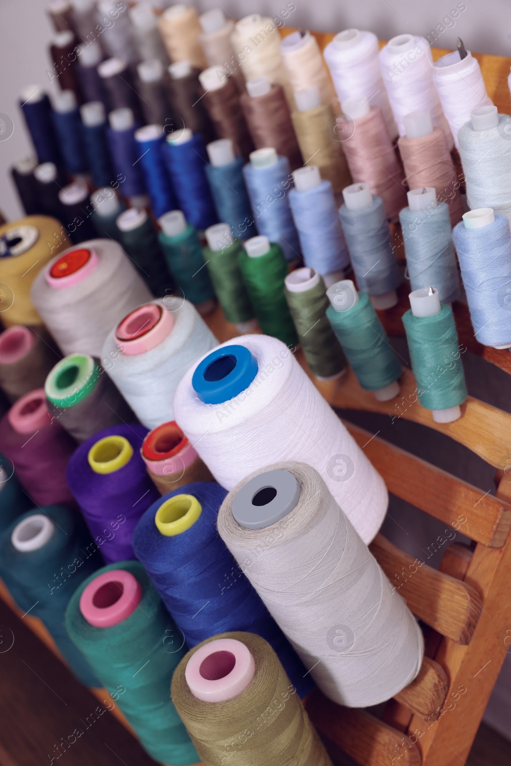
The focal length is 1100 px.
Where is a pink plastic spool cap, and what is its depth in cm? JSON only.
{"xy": [220, 670], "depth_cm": 47.2}
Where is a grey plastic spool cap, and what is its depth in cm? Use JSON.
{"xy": [266, 499], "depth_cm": 45.9}
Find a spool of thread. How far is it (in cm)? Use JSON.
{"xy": [323, 587], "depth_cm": 45.8}
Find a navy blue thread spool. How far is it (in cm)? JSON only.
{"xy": [190, 177], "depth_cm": 65.5}
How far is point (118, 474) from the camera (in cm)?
55.2
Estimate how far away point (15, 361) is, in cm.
65.7
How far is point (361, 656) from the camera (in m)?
0.483
